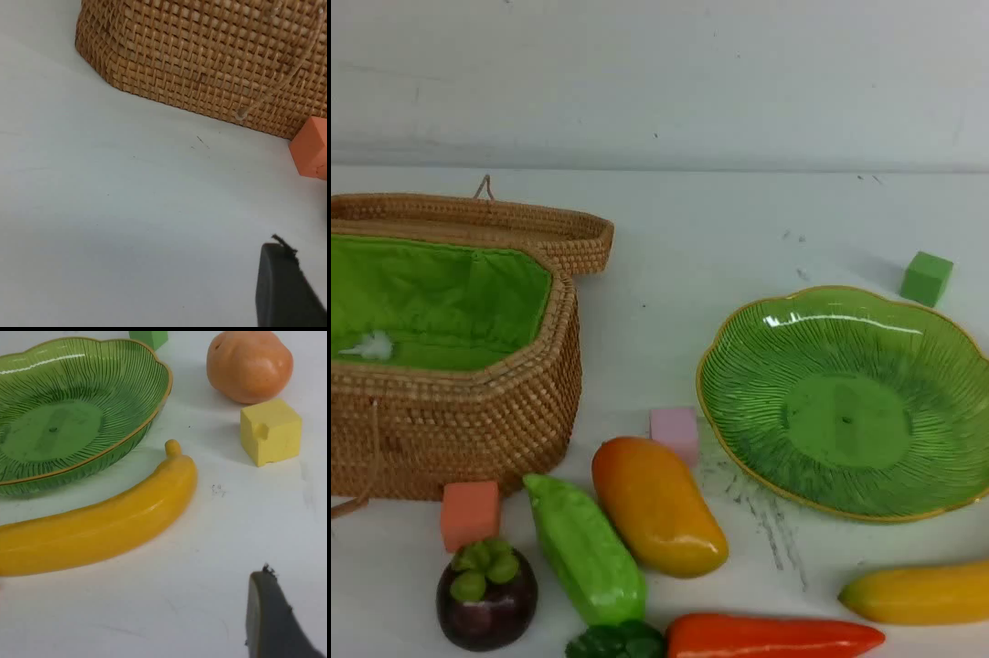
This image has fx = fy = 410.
Let me know the depth of point 98,434. Measure in cm. Just the number.
Answer: 39.4
What distance is there between point 165,426 and the long yellow toy banana seen at 84,531? Measure in cm. Just the number.
Answer: 16.4
What's the distance to the long yellow toy banana seen at 84,531 from the camera position? Measure in cm. Just the number.
Answer: 26.3
Depth estimate for point 165,426, please. Measure in cm. Just the number.
Answer: 39.1
point 119,599 vs point 294,490, which is further away
Answer: point 294,490
what depth is point 138,448 at
Measure in cm. Just the number.
Answer: 37.3
How much distance separates the camera from point 34,599? Measure in cm. Just the number.
Answer: 26.8
How far from point 95,557 is point 138,448? Measure in cm. Just the number.
Answer: 13.4
